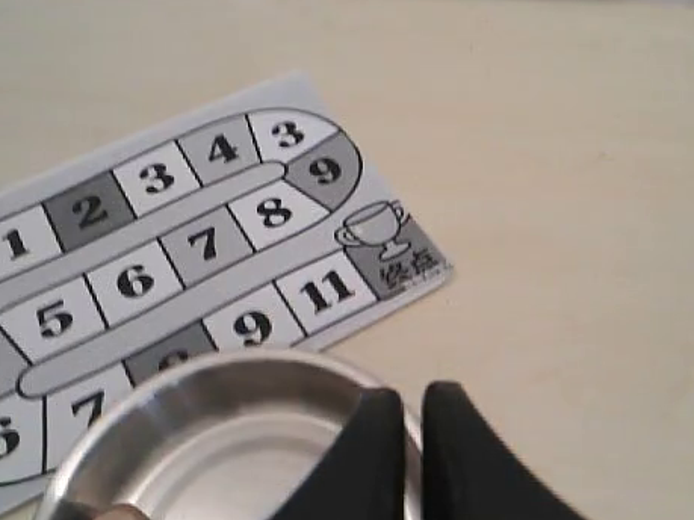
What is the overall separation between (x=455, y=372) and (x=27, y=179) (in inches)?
12.14

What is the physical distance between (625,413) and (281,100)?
12.08 inches

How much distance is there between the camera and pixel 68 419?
39.8cm

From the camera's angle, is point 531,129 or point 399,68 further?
point 399,68

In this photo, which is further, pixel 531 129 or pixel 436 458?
pixel 531 129

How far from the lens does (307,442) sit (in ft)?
1.232

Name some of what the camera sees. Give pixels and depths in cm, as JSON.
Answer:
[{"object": "board", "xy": [144, 268], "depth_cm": 45.1}]

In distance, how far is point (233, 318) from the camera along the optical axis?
425mm

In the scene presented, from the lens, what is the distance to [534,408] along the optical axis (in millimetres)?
377

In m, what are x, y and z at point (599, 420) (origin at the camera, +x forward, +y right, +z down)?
(0.370, 0.127, 0.081)

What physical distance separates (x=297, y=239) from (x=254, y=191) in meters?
0.049

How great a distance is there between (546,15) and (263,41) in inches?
8.37

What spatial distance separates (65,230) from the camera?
0.473m

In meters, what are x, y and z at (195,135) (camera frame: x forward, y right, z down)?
(0.511, -0.102, -0.084)

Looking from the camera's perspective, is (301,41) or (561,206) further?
(301,41)

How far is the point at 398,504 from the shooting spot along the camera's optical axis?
94 mm

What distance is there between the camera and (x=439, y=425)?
9.9 cm

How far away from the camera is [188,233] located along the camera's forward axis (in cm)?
46.3
